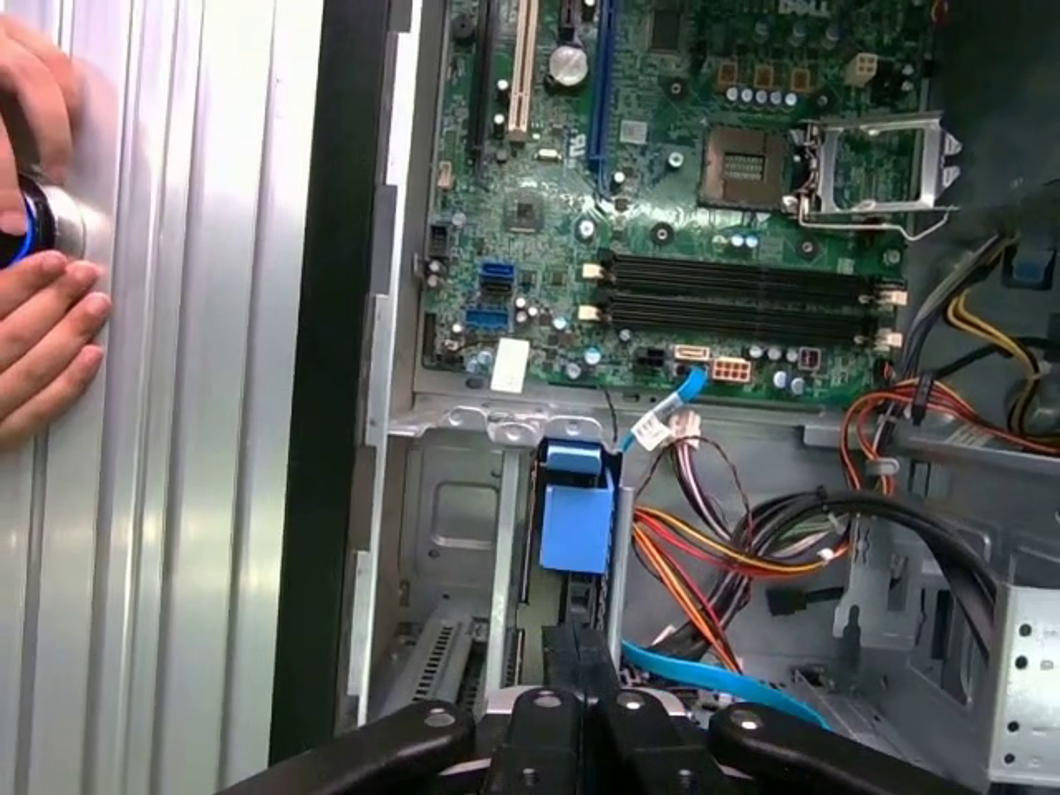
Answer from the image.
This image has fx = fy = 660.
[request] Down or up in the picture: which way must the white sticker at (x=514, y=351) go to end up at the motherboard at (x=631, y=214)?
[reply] Up.
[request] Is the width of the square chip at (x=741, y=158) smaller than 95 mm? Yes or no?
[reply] Yes.
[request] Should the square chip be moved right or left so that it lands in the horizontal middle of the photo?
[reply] Left.
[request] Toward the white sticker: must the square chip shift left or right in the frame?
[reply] Left.
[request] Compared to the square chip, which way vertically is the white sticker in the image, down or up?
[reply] Down.
